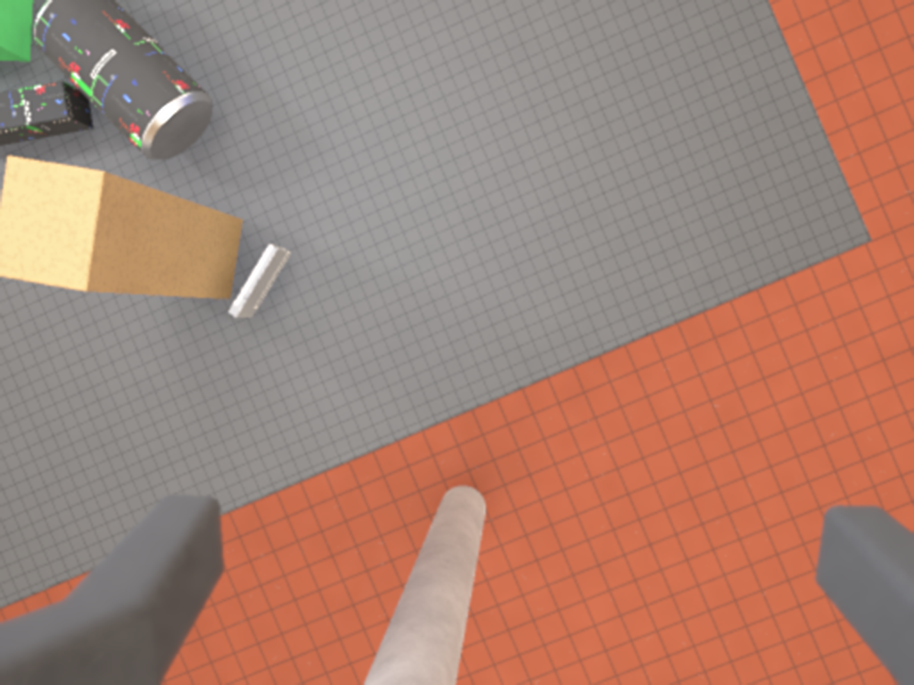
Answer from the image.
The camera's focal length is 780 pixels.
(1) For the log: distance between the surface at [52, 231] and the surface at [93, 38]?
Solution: 215 mm
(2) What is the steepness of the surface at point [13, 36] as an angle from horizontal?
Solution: 90 deg
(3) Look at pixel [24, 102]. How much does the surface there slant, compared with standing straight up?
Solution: 90 deg
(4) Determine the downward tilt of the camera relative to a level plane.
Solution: 85 deg
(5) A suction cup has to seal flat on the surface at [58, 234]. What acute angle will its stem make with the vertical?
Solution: 0 deg
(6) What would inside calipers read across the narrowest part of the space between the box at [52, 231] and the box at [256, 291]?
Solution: 15 mm
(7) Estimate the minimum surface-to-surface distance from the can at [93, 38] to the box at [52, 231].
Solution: 33 mm
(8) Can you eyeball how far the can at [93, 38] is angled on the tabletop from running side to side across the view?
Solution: 45 deg
